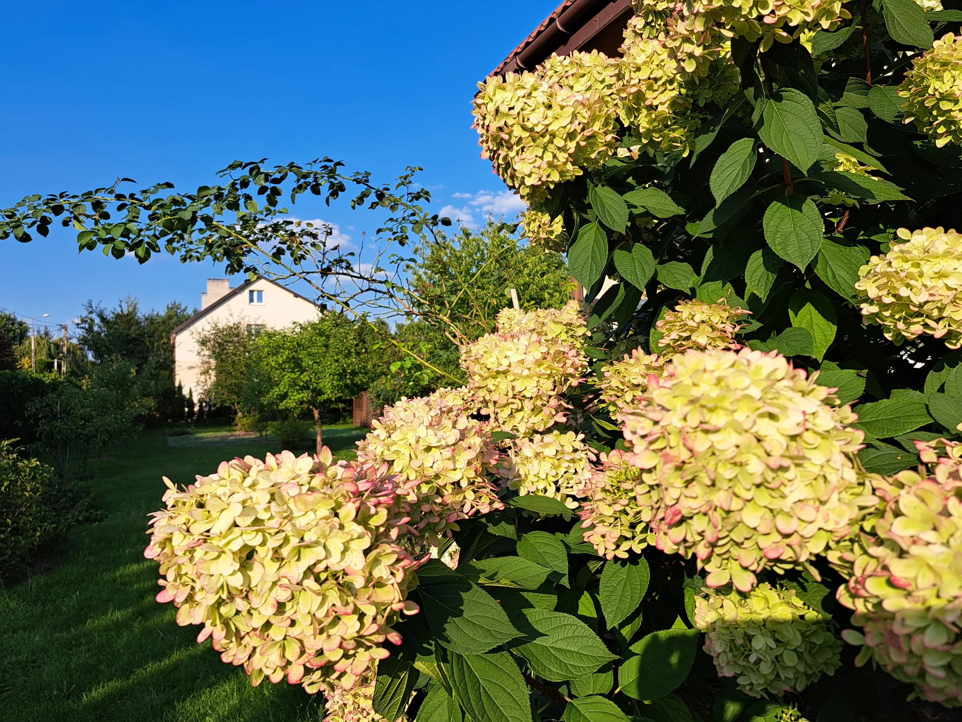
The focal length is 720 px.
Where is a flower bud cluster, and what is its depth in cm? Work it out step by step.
Position in the image: (289, 566)
Edges: (154, 522), (416, 607)
Size in pixels = sqrt((416 - 154)^2 + (607 - 522)^2) = 275 px
Physical size ≈ 17.9 cm
Depth = focal length * physical size / size in pixels = 720 * 17.9 / 275 = 46.9 cm
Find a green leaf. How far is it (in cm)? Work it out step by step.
Position in the image: (465, 615)
Edges: (417, 577), (506, 641)
Size in pixels = sqrt((506 - 417)^2 + (641 - 577)^2) = 110 px
Physical size ≈ 8.0 cm
Depth = focal length * physical size / size in pixels = 720 * 8.0 / 110 = 52.4 cm
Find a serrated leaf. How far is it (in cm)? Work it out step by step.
Position in the image: (560, 645)
Edges: (518, 624), (604, 663)
Size in pixels = sqrt((604 - 518)^2 + (663 - 624)^2) = 94 px
Physical size ≈ 7.6 cm
Depth = focal length * physical size / size in pixels = 720 * 7.6 / 94 = 58.2 cm
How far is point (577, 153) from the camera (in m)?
0.714
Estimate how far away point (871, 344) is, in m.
0.778
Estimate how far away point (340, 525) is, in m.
0.478
